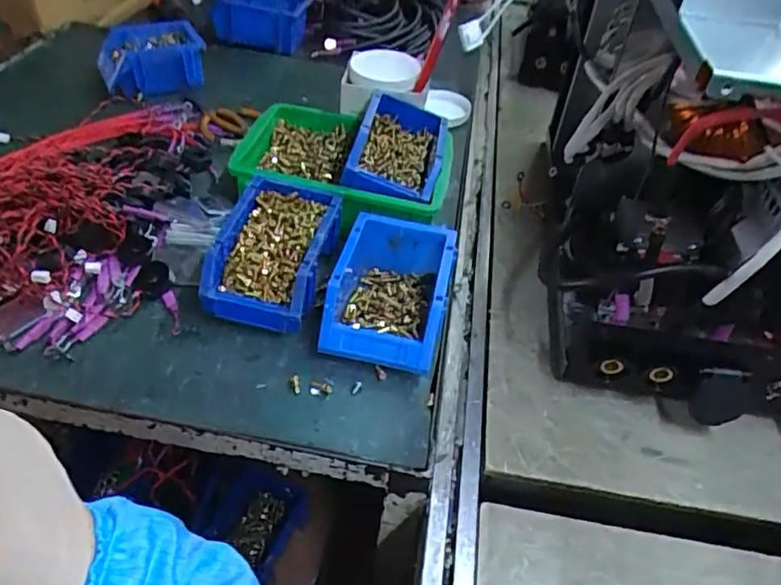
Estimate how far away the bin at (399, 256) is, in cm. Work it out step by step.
Opposite edges: (402, 219), (370, 363)
Actual span ≈ 14.9 cm
Span in pixels = √((402 - 370)² + (363 - 219)²) = 148 px
Focal length ≈ 570 px
Depth = focal length · actual span / span in pixels = 570 · 14.9 / 148 = 57.4 cm
